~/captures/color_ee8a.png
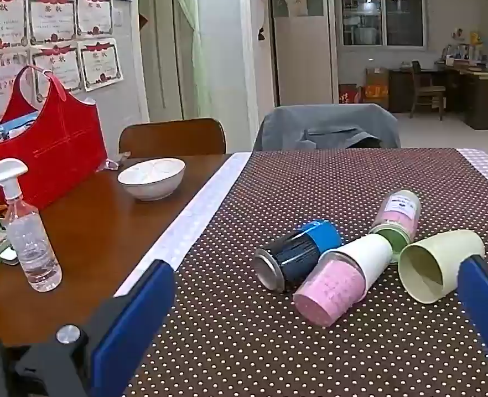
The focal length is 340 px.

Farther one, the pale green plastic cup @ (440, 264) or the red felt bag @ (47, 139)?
the red felt bag

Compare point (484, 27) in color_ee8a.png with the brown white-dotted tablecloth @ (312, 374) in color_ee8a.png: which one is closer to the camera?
the brown white-dotted tablecloth @ (312, 374) in color_ee8a.png

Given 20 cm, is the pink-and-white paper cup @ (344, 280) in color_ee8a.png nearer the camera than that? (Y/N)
N

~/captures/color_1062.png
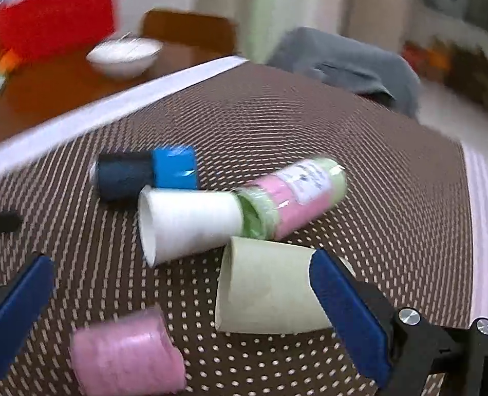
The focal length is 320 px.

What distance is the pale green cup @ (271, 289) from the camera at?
about 21.5 cm

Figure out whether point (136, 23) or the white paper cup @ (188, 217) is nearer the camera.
the white paper cup @ (188, 217)

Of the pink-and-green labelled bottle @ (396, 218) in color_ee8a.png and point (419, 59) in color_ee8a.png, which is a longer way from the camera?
point (419, 59) in color_ee8a.png

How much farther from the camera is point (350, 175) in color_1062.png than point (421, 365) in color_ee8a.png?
16.4 cm

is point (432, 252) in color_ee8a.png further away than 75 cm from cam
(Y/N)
N

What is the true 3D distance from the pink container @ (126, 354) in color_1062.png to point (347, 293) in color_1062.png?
about 14.3 cm

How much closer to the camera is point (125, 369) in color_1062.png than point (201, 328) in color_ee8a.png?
23.5 cm

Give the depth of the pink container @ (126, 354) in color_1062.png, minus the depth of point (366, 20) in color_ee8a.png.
-421.0 cm

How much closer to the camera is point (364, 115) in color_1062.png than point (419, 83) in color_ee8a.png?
351.6 cm

